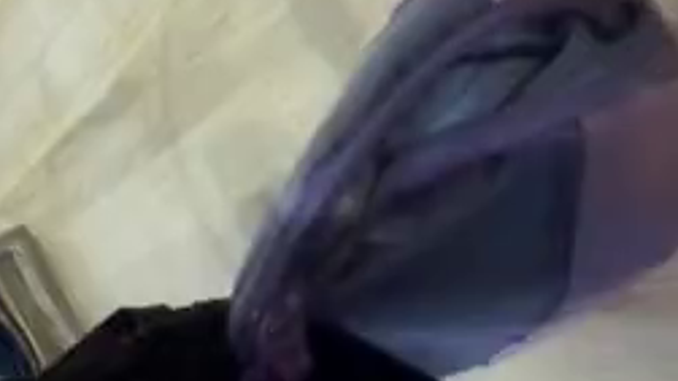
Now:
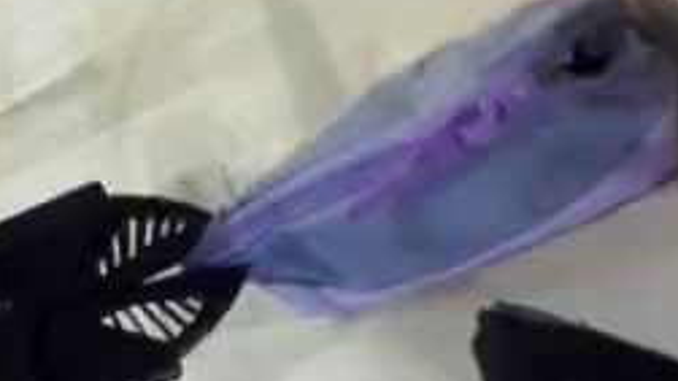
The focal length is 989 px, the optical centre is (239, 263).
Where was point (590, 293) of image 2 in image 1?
out of view
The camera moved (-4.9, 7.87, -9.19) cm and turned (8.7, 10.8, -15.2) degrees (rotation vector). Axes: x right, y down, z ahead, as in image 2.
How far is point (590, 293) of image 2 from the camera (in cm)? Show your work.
Match in image 1: out of view, so can't triangulate
Estimated depth: about 39.0 cm
